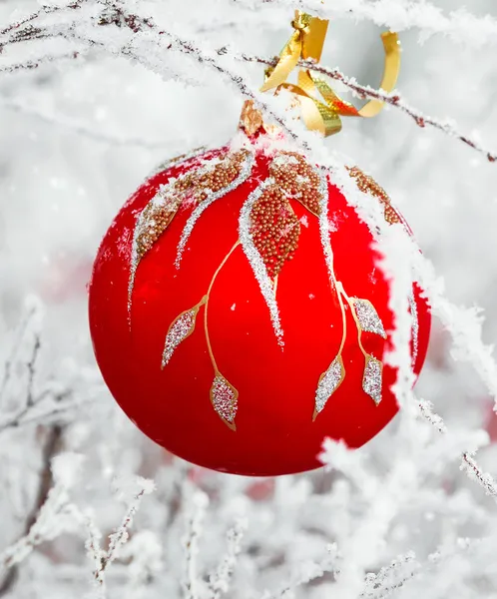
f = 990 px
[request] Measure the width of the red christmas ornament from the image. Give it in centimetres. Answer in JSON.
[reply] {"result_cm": 7.6}
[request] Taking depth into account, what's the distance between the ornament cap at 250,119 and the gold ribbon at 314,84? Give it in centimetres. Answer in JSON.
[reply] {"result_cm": 1.8}
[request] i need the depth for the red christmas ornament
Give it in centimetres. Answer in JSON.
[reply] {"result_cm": 21.7}
